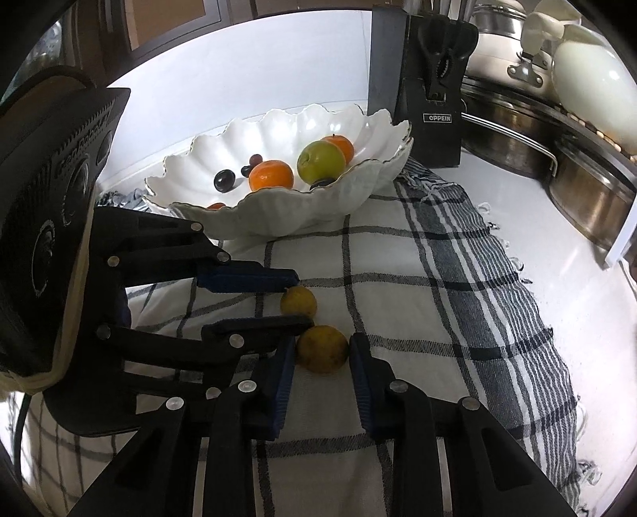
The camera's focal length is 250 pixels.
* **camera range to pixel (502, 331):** 12.4 cm
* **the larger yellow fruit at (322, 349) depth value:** 11.6 cm
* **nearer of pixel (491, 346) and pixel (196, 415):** Pixel (196, 415)
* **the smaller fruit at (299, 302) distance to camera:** 14.4 cm
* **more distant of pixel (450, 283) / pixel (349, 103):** Pixel (349, 103)
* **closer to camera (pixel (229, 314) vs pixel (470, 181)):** Pixel (229, 314)
